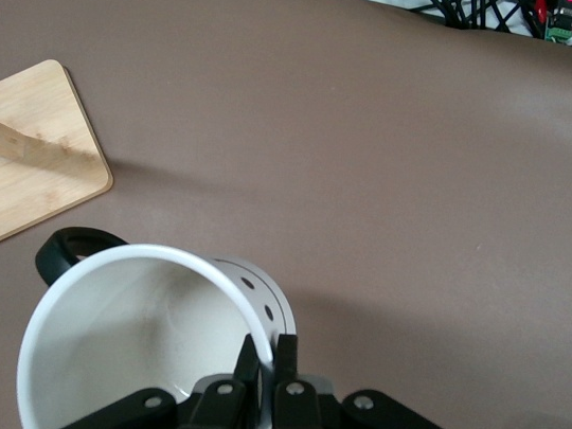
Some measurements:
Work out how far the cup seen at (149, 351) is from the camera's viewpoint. about 20.2 centimeters
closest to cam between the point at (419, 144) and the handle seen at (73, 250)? the handle seen at (73, 250)
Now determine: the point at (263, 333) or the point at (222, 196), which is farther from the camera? the point at (222, 196)
